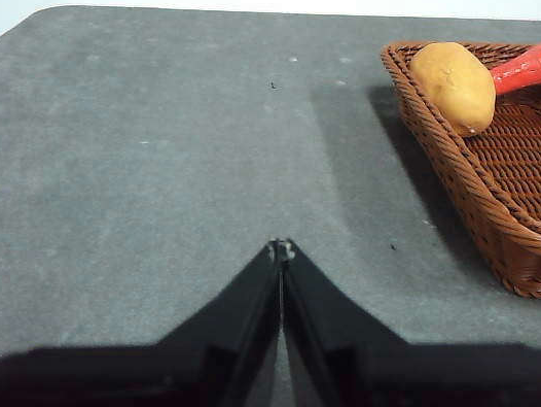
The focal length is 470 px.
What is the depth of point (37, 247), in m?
0.286
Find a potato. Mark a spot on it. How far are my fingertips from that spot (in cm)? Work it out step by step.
Where the fingertips would meet: at (281, 254), depth ≈ 13.3 cm
Potato: at (455, 81), depth ≈ 37.0 cm
Forward = object depth - fingertip depth = 37.0 - 13.3 = 23.7 cm
Right of the fingertips ≈ 13.7 cm
Down from the fingertips ≈ -8.9 cm
Straight-line distance = sqrt(forward^2 + right^2 + down^2) = sqrt(23.7^2 + 13.7^2 + (-8.9)^2) = 28.8 cm
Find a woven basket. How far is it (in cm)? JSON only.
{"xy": [524, 180], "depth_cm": 35.4}
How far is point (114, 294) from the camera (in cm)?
26.0
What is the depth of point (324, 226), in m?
0.317
